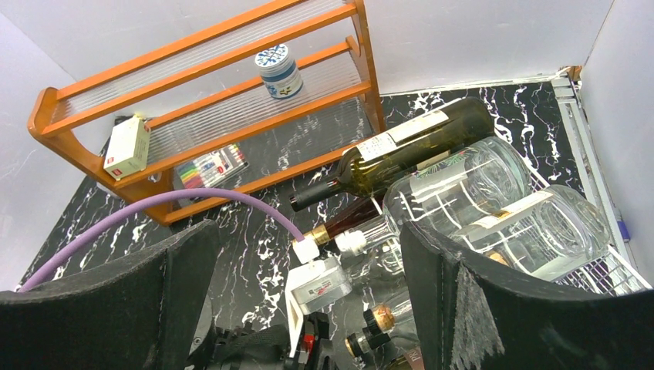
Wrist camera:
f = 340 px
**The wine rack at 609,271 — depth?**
About 44.3 cm.

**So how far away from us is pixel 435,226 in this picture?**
Its depth is about 37.8 cm.

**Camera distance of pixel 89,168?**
Approximately 52.5 cm.

